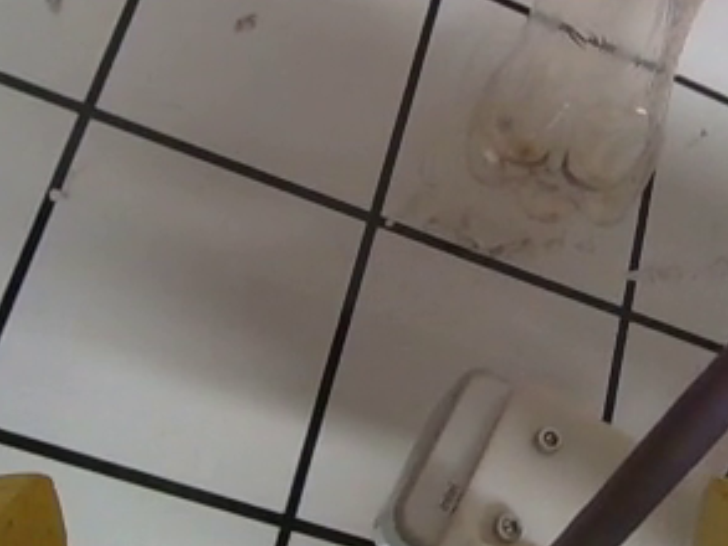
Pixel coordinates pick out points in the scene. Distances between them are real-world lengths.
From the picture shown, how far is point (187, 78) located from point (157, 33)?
0.018 m

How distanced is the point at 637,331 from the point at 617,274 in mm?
21

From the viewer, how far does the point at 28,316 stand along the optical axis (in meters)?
0.291

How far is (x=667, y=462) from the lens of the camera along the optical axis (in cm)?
12.9

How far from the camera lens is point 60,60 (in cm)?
30.6

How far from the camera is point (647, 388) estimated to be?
1.159ft

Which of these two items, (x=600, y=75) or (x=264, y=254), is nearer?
(x=264, y=254)

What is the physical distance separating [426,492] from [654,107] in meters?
0.230

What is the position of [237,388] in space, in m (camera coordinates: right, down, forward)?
(-0.039, 0.035, 0.307)

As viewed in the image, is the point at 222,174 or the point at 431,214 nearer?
the point at 222,174

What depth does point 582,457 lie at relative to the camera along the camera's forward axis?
19.9 centimetres

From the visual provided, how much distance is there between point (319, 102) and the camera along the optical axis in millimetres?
332

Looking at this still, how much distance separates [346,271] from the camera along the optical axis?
0.325 meters

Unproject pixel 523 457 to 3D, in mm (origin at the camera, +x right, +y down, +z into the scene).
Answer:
(31, 35, 195)

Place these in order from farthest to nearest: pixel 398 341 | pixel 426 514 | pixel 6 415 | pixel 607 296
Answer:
pixel 607 296, pixel 398 341, pixel 6 415, pixel 426 514

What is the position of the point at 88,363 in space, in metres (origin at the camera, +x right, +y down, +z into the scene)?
(-0.081, 0.026, 0.294)

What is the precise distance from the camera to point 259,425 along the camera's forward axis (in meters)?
0.307

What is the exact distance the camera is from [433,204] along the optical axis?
1.113 feet

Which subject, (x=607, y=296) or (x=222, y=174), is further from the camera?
(x=607, y=296)

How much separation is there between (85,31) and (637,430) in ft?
0.756

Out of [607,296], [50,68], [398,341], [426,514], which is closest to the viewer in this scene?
[426,514]

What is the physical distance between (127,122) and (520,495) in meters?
0.183

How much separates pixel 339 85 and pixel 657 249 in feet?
0.438
